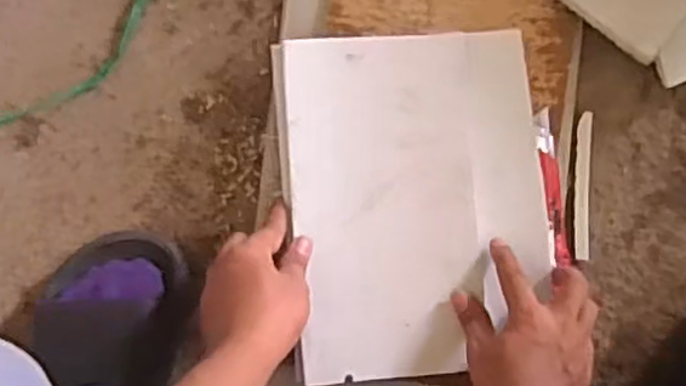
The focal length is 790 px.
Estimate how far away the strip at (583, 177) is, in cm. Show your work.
Edges: (583, 112), (580, 263)
Actual size ≈ 14.0 cm
Size in pixels = √((583 - 580)² + (263 - 112)²) = 151 px
Depth = focal length × actual size / size in pixels = 790 × 14.0 / 151 = 73.2 cm
